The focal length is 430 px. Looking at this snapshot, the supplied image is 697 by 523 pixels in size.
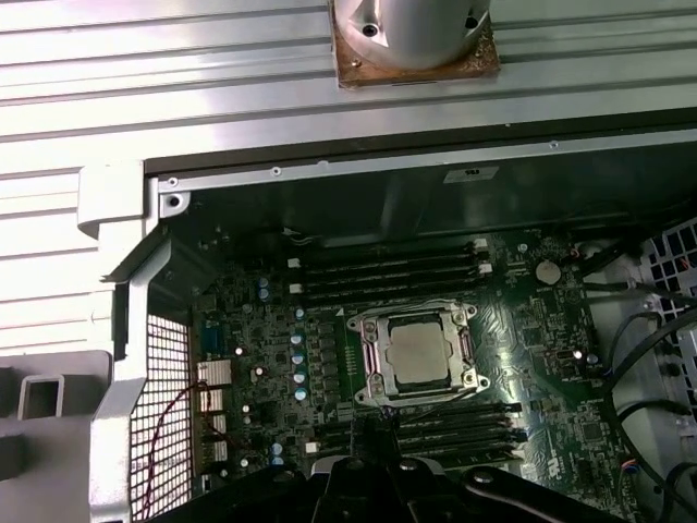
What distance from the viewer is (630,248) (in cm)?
36.8

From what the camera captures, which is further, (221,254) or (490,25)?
(490,25)

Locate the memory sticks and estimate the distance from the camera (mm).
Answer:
[381, 267], 352 mm

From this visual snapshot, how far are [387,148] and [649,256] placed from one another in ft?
0.92

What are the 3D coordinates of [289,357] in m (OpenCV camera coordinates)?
(-0.045, 0.070, 0.336)

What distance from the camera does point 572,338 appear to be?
1.117ft

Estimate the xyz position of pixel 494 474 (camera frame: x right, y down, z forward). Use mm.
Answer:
(37, 52, 107)

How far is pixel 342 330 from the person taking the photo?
1.118ft

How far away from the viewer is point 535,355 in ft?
1.11

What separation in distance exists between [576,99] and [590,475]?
1.075 feet

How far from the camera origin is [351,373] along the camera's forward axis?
1.090ft

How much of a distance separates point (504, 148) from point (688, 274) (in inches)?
8.69

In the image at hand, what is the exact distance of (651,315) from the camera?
35.3 centimetres

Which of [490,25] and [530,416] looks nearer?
[530,416]

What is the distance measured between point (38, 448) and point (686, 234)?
1.699ft

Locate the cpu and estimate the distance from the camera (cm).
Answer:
(419,351), 33.0 cm

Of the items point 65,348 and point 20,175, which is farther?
point 20,175

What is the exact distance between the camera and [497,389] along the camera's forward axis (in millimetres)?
330

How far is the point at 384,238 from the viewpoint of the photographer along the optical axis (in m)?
0.35
